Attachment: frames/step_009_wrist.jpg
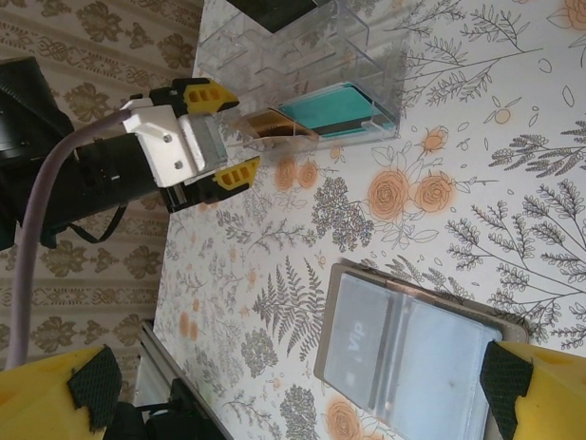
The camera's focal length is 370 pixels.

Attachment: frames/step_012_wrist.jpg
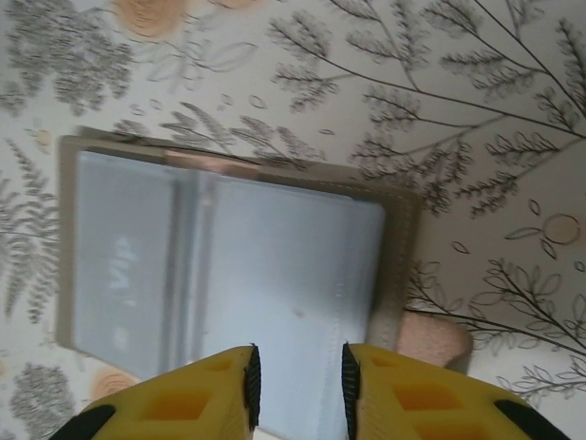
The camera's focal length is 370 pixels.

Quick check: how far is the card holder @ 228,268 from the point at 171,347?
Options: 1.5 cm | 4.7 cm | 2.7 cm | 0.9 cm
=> 4.7 cm
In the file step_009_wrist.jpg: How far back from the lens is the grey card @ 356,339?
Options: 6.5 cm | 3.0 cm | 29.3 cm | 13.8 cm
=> 29.3 cm
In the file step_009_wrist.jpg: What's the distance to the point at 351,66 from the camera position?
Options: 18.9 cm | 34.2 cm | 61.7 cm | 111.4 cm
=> 34.2 cm
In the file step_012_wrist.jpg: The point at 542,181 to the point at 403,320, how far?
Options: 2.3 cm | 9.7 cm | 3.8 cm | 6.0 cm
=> 6.0 cm
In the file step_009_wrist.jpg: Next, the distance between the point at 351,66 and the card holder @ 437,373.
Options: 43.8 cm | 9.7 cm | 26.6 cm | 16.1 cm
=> 26.6 cm
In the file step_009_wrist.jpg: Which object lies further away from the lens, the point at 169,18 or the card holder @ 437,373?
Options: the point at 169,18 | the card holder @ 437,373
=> the point at 169,18
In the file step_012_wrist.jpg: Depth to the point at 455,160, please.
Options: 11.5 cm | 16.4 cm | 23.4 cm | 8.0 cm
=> 11.5 cm
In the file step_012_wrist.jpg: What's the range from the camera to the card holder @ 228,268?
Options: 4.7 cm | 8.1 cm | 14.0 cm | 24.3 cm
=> 14.0 cm
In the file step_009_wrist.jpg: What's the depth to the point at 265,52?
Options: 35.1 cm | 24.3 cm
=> 35.1 cm
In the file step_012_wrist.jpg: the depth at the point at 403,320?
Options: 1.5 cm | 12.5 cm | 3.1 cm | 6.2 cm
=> 12.5 cm
